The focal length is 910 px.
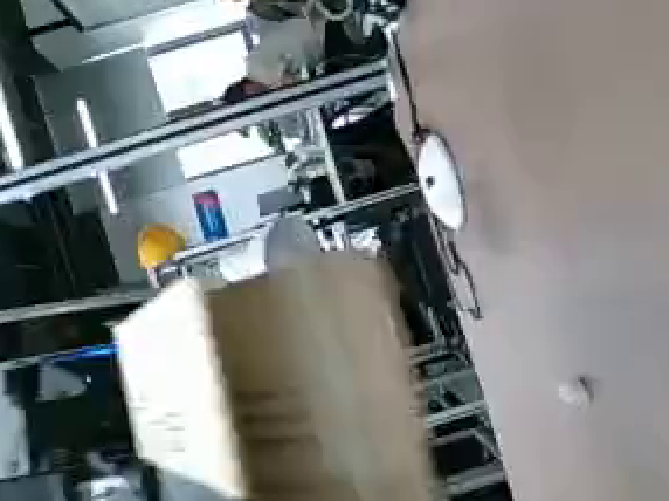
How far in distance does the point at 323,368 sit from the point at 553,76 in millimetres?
596

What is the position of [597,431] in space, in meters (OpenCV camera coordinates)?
(0.265, 0.183, 0.893)

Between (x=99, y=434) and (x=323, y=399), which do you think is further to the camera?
(x=99, y=434)

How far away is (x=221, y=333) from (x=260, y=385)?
1.5 cm

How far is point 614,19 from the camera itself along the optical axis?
588mm

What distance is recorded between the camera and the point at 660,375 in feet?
2.22

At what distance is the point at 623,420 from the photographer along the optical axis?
2.634ft

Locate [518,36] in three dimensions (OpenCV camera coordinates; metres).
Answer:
(0.159, -0.184, 0.796)

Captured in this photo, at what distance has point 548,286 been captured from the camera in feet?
3.04

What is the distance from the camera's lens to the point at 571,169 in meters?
0.76

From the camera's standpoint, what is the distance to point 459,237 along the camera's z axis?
53.17 inches

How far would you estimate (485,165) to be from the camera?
1065mm

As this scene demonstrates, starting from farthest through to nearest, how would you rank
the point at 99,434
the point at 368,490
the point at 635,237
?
the point at 635,237 > the point at 99,434 > the point at 368,490

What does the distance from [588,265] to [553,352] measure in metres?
0.23

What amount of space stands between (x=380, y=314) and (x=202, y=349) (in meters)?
0.04

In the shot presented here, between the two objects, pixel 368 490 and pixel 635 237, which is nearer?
pixel 368 490

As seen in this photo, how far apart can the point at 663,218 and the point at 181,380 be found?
1.459 ft

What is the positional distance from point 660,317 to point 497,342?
0.65 m

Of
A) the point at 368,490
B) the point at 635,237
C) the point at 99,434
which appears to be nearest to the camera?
the point at 368,490

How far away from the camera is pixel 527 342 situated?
109.7 centimetres

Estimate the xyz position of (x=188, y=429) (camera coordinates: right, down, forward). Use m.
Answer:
(-0.039, 0.048, 0.238)

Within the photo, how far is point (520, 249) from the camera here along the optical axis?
1.01 meters
